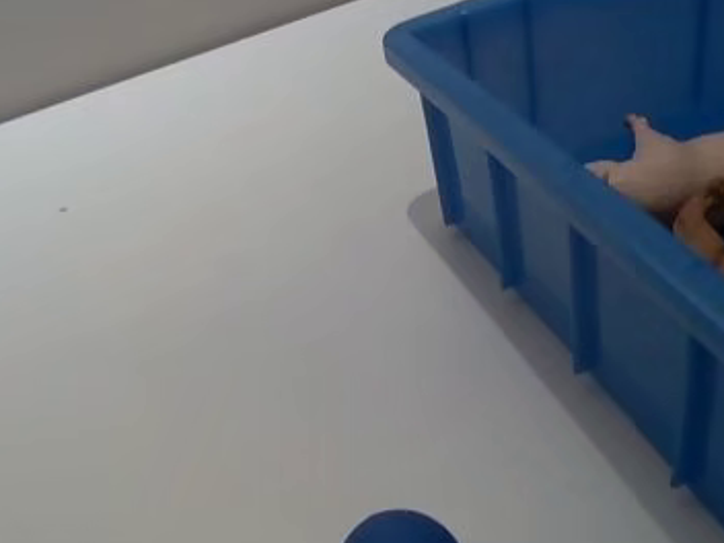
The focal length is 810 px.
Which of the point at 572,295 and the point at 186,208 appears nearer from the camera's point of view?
the point at 572,295

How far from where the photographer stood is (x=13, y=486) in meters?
0.224

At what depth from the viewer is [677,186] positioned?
23.7 cm

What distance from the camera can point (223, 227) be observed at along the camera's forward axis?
0.320m

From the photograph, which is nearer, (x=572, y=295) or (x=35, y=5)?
(x=572, y=295)

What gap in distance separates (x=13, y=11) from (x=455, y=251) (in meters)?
0.318

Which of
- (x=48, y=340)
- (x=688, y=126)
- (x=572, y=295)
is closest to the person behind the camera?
(x=572, y=295)

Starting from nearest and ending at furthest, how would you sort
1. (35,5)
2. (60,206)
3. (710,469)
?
1. (710,469)
2. (60,206)
3. (35,5)

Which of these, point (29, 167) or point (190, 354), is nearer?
point (190, 354)

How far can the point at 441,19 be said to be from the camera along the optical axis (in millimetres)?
267

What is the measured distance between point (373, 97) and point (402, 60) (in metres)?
0.143

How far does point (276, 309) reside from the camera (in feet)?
0.892

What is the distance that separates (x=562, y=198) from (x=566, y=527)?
0.077 m

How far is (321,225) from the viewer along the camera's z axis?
309mm

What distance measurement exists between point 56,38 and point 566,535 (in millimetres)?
414

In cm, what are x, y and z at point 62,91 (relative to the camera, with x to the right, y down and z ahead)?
(-17.6, -10.5, 48.8)

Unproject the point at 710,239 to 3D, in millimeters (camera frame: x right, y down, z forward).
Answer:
(94, -8, 216)

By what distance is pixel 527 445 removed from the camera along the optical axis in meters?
0.208

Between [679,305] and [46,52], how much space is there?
0.429 m

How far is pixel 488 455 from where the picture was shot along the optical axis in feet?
0.679

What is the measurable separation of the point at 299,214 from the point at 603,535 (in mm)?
177

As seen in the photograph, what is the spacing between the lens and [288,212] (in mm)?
320

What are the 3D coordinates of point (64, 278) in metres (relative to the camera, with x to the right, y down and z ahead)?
(-0.113, 0.003, 0.311)
